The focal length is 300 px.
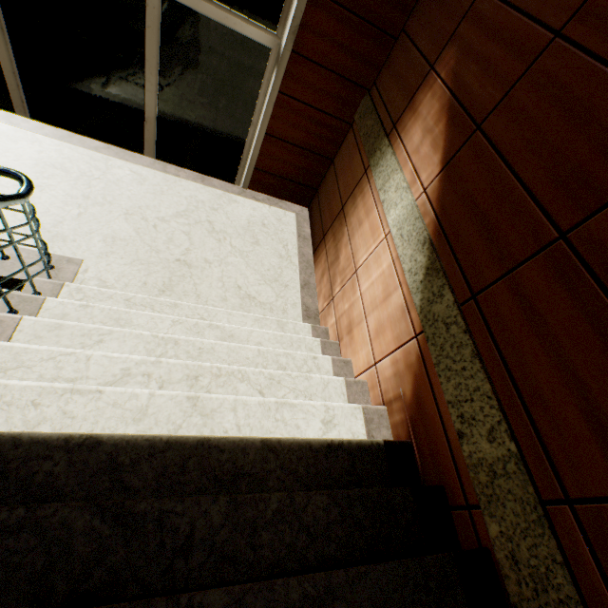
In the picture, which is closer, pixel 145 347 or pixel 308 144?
pixel 145 347

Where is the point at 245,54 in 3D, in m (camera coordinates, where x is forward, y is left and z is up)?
(3.32, 0.64, 2.72)

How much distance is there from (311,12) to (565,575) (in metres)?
4.34

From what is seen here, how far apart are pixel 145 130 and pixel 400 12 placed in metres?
3.14

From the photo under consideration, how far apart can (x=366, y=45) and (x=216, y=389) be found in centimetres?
368

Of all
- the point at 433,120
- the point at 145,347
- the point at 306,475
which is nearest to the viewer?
the point at 306,475

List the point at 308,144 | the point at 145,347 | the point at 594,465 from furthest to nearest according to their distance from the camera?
1. the point at 308,144
2. the point at 145,347
3. the point at 594,465

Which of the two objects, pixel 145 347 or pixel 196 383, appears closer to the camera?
pixel 196 383

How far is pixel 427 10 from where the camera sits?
8.94ft

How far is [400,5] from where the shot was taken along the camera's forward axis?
116 inches

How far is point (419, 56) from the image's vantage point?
8.93 ft

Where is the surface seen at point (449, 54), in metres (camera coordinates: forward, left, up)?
(2.34, -1.12, 1.92)

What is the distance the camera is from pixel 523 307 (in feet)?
4.91

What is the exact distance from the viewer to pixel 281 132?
3846 mm

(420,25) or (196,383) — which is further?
(420,25)

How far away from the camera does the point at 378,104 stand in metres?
3.27

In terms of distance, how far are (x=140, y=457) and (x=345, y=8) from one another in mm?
4035

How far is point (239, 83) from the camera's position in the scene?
3531mm

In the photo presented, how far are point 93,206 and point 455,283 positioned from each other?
11.8ft

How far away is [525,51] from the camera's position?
1.74 metres

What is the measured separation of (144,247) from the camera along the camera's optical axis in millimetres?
3229

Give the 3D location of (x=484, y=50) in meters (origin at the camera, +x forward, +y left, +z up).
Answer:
(2.02, -1.20, 1.69)

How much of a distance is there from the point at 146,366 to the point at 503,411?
6.65 feet
